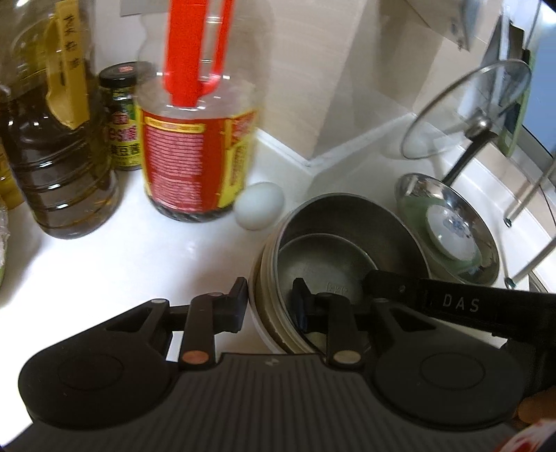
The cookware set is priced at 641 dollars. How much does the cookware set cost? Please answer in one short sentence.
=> The cookware set costs 641 dollars.
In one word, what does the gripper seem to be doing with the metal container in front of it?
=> Grasping
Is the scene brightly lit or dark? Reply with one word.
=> Bright
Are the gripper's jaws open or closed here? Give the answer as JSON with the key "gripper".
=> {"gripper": "open"}
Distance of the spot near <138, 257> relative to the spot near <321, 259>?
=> approx 6.4 inches
